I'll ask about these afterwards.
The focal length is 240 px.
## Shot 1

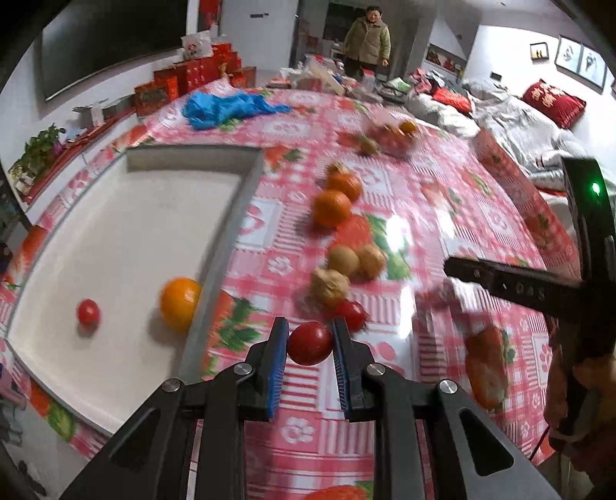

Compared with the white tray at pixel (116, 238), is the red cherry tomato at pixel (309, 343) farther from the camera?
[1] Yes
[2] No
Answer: [2] No
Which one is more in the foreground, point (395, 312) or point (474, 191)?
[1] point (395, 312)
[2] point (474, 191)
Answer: [1] point (395, 312)
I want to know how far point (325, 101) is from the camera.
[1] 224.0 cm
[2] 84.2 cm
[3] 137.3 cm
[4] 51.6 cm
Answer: [4] 51.6 cm
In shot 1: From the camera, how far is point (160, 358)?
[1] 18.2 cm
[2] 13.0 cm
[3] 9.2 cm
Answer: [2] 13.0 cm
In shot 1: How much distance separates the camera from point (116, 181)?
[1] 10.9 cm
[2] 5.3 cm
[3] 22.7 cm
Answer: [3] 22.7 cm
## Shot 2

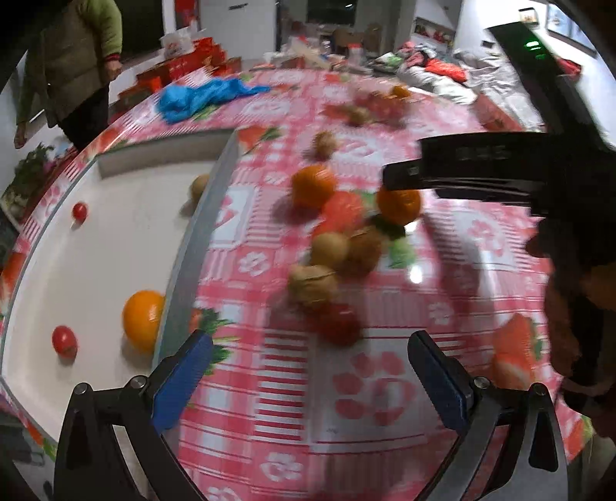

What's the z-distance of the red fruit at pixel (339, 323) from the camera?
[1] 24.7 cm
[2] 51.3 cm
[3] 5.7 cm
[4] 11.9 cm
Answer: [4] 11.9 cm
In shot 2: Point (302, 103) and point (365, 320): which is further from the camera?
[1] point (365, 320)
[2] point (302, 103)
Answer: [2] point (302, 103)
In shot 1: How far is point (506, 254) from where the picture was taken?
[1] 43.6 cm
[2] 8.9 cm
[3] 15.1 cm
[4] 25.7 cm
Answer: [4] 25.7 cm
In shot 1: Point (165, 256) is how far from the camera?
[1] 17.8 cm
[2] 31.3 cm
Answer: [1] 17.8 cm
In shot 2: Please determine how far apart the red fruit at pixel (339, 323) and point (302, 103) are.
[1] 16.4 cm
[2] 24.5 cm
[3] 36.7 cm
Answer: [3] 36.7 cm
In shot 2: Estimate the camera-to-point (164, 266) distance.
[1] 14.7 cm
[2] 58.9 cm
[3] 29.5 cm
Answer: [1] 14.7 cm
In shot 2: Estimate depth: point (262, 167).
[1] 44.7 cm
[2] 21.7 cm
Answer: [2] 21.7 cm
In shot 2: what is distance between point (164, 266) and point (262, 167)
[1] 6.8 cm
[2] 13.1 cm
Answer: [2] 13.1 cm
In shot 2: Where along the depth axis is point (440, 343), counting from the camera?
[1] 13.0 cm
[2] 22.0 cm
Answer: [1] 13.0 cm
